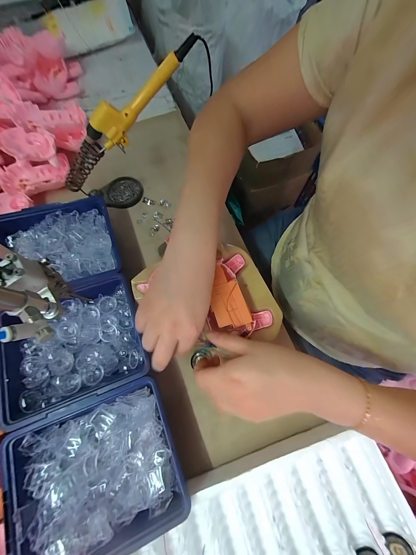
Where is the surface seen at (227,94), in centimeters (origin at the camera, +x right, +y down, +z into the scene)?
(2.4, -22.3, 25.5)

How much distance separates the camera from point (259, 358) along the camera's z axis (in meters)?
0.21

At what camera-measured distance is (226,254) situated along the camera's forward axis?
0.32 m

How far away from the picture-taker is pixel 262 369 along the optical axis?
0.20 meters

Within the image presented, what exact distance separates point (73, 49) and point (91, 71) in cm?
4.9

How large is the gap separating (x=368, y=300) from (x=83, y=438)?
14.20 inches

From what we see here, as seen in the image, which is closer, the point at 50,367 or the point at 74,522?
the point at 74,522

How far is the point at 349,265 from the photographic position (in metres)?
0.24

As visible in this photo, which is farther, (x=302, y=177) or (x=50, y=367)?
(x=302, y=177)

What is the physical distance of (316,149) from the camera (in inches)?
26.53

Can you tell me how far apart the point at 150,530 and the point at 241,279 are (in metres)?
0.29

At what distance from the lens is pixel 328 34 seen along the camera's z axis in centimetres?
18.4

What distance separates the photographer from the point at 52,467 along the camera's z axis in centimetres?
22.4

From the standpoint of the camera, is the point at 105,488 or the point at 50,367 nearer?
the point at 105,488

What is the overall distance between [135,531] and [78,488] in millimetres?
73

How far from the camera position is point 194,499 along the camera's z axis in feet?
0.75

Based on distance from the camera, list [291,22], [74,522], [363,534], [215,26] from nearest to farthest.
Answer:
[74,522] < [363,534] < [215,26] < [291,22]

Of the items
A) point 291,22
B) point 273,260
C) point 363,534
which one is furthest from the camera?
point 291,22

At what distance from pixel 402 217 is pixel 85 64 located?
0.70 metres

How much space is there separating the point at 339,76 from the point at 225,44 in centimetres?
57.2

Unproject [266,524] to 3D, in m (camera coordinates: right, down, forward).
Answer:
(0.071, 0.298, 0.252)

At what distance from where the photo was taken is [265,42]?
638 mm

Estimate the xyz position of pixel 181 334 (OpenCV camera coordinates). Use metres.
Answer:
(-0.029, 0.061, 0.224)
